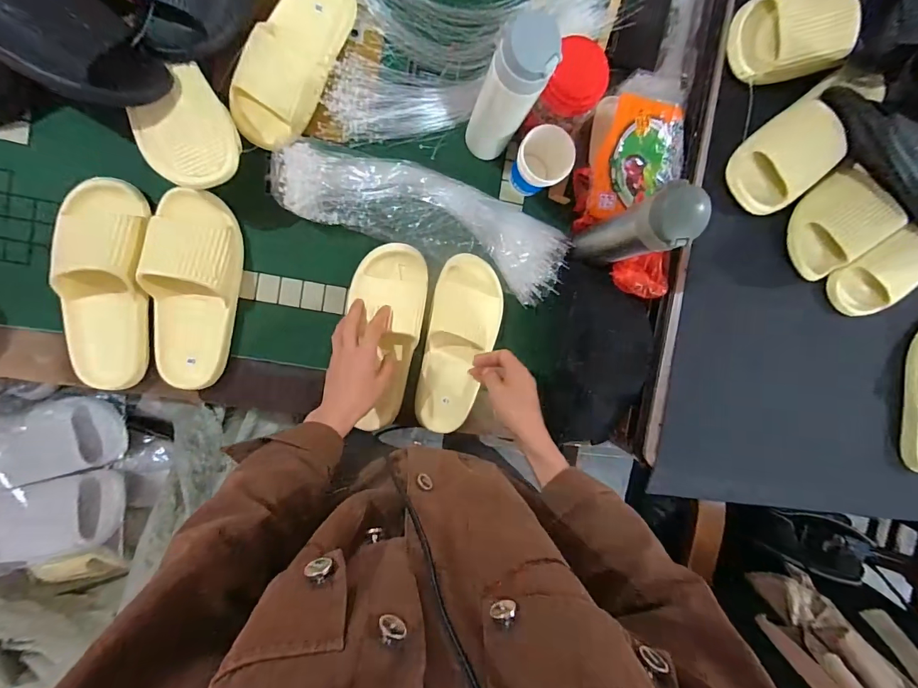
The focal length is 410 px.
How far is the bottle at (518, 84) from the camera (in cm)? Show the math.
Edge pixels: (548, 12), (475, 156)
Real size ≈ 19.7 cm
Size in the image = √((548 - 475)² + (156 - 12)²) = 161 px
Depth = focal length · real size / size in the image = 410 · 19.7 / 161 = 50.2 cm
